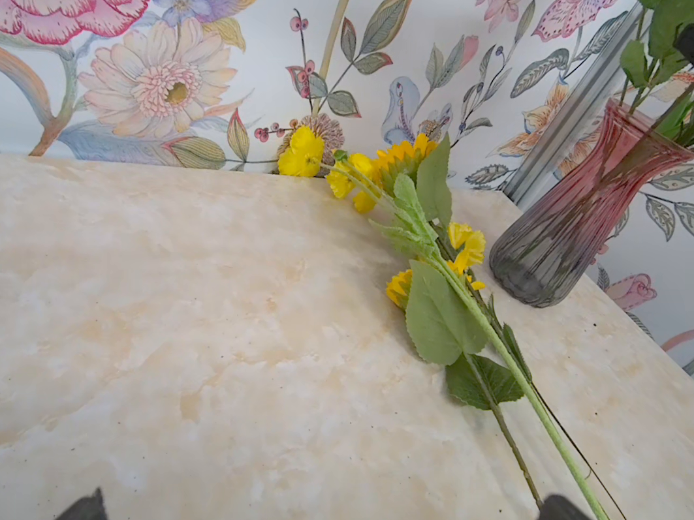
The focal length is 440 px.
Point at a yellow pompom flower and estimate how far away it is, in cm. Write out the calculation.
Location: (301, 158)
Edge pixels: (293, 175), (315, 133)
Size in pixels = sqrt((315 - 293)^2 + (175 - 133)^2) = 47 px
Actual size ≈ 5.4 cm
Depth = focal length * actual size / size in pixels = 440 * 5.4 / 47 = 50.6 cm
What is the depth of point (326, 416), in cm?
31.8
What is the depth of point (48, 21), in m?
0.347
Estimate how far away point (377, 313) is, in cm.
42.0
